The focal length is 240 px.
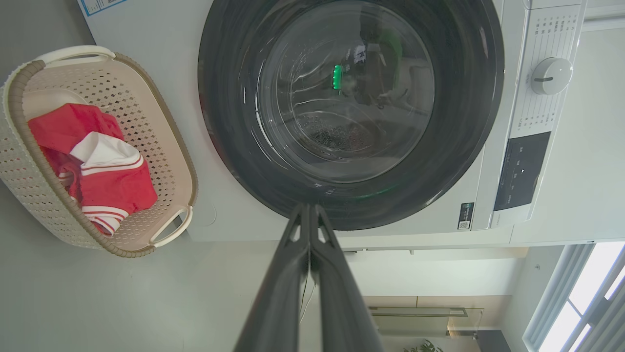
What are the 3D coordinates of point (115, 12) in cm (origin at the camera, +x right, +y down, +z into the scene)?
(-32.5, -28.8, 36.9)

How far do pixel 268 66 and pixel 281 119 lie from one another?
93mm

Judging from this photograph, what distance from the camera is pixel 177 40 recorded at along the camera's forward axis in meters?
0.392

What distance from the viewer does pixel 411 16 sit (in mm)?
348

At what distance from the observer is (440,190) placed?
412 mm

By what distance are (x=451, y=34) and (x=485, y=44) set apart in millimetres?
46

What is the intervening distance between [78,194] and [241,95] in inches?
10.91

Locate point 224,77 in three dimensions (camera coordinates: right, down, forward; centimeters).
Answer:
(-14.7, -18.3, 39.1)

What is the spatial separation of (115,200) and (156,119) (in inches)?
6.34

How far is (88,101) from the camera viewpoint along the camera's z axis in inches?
14.48

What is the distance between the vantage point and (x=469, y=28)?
0.308m

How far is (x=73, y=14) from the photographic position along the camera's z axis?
0.365 metres

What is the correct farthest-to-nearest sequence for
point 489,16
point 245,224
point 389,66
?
1. point 245,224
2. point 389,66
3. point 489,16

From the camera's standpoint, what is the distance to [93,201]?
326mm

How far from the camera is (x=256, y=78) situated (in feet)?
1.331

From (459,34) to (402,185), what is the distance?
24.1 cm

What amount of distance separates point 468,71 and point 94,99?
1.899 ft

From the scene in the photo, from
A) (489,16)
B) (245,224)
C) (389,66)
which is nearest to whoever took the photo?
(489,16)

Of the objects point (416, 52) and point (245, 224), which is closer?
point (416, 52)

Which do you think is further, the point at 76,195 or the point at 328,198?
the point at 328,198

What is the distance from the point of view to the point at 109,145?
0.332 m

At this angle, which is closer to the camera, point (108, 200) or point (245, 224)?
point (108, 200)

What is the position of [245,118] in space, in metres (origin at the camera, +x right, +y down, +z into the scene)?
(-0.120, -0.124, 0.423)
